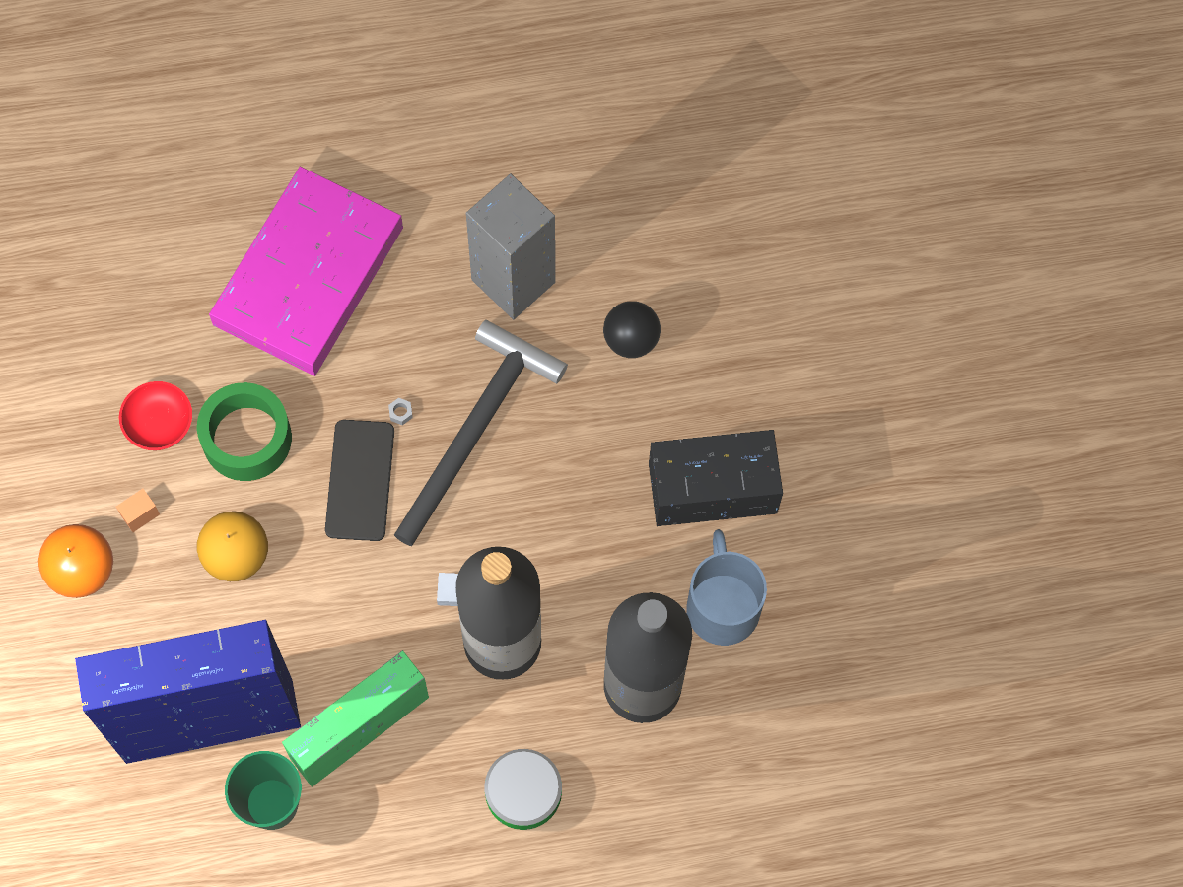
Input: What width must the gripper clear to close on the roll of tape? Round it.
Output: 0.1 m
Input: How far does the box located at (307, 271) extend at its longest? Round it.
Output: Probably 0.2 m.
